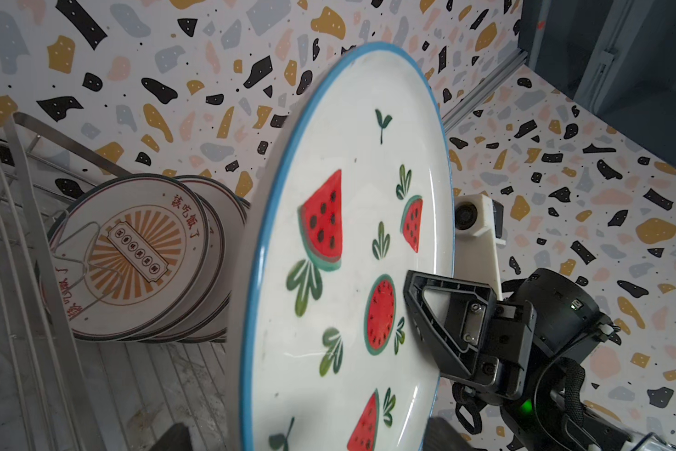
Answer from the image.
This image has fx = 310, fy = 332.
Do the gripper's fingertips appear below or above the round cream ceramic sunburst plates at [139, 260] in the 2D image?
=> below
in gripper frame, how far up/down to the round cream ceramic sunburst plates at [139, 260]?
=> down: 5.8 centimetres
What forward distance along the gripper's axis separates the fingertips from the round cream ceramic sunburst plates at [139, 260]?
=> 22.8 centimetres
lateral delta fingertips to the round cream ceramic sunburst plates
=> left: 17.7 centimetres
